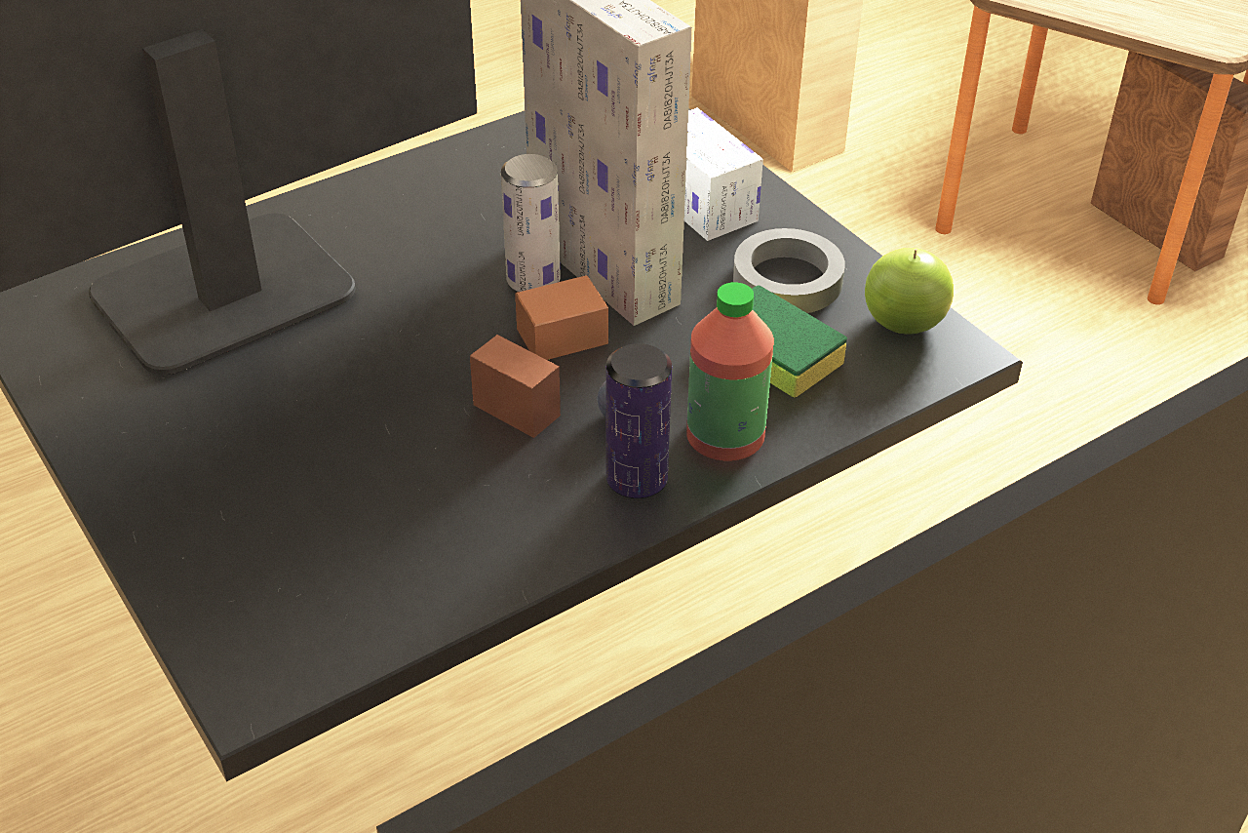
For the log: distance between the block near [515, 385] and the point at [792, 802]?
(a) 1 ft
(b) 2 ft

(b)

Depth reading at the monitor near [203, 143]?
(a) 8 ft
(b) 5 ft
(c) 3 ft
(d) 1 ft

(b)

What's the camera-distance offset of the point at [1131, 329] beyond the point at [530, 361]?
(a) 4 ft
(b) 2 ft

(a)

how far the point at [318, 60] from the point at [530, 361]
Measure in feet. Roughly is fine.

1 ft

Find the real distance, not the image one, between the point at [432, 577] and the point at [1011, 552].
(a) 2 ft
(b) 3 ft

(a)

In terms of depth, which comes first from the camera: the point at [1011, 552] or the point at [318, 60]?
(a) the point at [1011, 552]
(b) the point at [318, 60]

(a)

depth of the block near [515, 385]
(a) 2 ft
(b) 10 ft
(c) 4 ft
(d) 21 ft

(c)

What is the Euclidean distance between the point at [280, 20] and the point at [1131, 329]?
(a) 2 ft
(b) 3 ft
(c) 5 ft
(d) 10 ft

(c)

